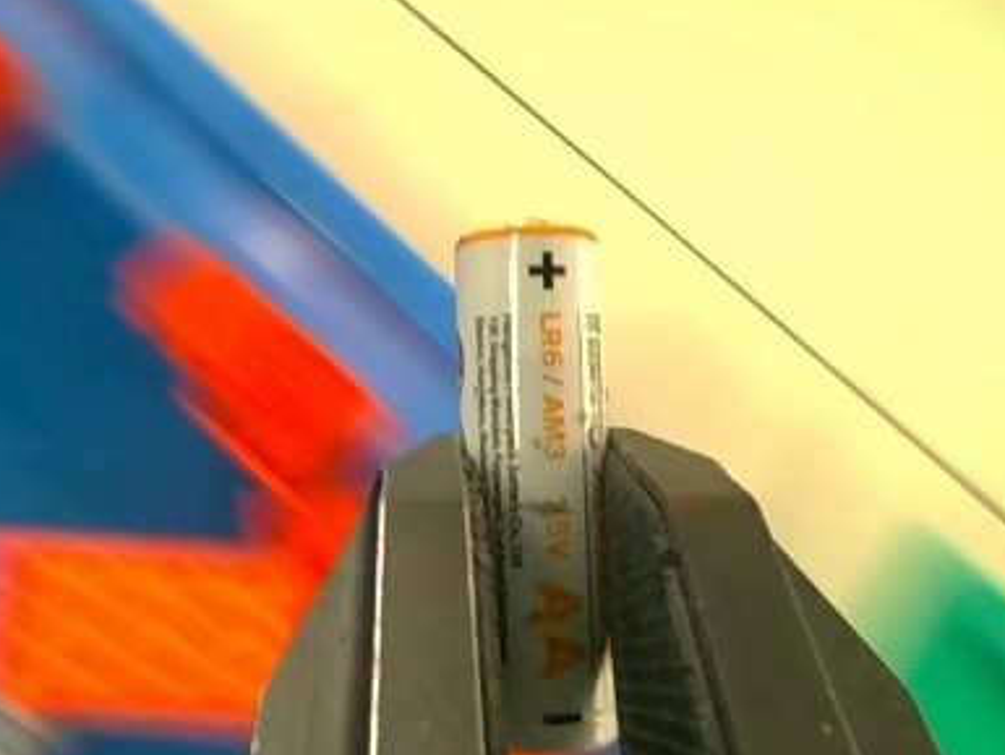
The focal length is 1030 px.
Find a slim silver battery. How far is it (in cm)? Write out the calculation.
Pixel: (528, 309)
Opposite edges: (526, 226), (543, 750)
Size in the image = √((543 − 526)² + (750 − 226)²) = 524 px
True size ≈ 4.6 cm
Distance = focal length × true size ÷ size in the image = 1030 × 4.6 ÷ 524 = 9.0 cm
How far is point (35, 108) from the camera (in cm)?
24.2
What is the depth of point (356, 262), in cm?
22.7
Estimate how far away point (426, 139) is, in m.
0.273
